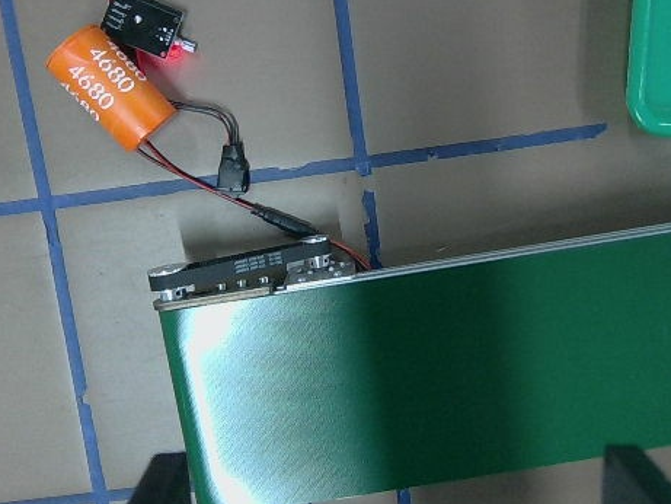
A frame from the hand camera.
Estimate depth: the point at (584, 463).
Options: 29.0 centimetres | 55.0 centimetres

55.0 centimetres

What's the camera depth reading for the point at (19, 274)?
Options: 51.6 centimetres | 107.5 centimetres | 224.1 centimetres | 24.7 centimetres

51.6 centimetres

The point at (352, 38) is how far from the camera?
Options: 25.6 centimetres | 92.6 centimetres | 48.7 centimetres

48.7 centimetres

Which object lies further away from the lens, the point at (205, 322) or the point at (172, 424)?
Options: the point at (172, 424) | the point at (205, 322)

the point at (172, 424)

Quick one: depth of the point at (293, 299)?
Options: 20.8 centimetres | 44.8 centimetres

44.8 centimetres

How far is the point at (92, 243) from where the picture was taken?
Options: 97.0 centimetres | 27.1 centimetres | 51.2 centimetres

51.2 centimetres

